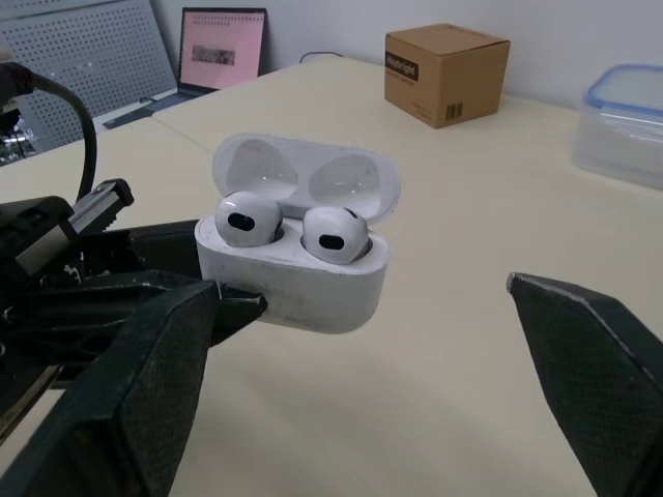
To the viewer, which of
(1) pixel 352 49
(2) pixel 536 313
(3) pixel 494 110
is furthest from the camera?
(1) pixel 352 49

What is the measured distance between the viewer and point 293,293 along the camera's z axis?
0.113m

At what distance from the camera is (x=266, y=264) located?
10.9cm

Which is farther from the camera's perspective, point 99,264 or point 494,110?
point 494,110

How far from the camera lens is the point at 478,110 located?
1.781 ft

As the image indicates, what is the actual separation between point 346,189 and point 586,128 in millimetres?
420

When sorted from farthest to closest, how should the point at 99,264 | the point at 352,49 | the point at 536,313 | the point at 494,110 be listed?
the point at 352,49
the point at 494,110
the point at 99,264
the point at 536,313

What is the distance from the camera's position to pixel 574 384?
0.246 feet

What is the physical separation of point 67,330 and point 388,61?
0.564m

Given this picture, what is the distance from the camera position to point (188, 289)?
0.091m

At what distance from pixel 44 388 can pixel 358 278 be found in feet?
0.324

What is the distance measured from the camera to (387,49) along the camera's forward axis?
0.563 m

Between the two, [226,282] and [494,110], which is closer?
[226,282]

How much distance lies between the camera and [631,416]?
0.200 feet

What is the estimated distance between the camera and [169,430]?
69 millimetres

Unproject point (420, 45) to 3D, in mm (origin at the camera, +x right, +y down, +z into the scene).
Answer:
(108, -257, 503)

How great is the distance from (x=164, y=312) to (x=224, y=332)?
0.043m

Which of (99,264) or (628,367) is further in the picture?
(99,264)

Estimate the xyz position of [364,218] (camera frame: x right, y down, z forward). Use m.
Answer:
(0.008, -0.008, 0.110)

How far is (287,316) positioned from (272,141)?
50 millimetres

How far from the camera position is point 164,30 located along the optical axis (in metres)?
1.176

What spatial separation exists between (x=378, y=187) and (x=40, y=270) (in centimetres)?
10.7

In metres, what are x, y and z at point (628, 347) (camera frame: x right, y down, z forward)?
(0.047, 0.016, 0.063)
